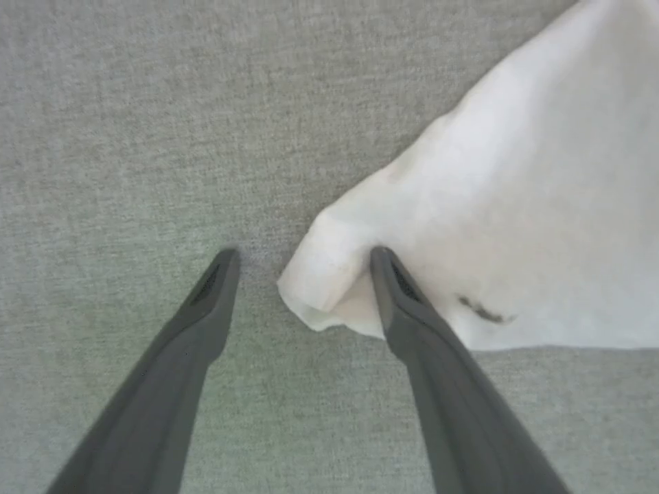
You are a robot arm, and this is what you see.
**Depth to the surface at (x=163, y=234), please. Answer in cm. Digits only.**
11.3

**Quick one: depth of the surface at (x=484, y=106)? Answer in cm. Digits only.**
10.5

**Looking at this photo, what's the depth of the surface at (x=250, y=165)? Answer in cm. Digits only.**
10.9

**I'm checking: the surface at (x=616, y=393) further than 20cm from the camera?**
no

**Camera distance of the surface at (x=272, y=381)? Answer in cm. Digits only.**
12.4

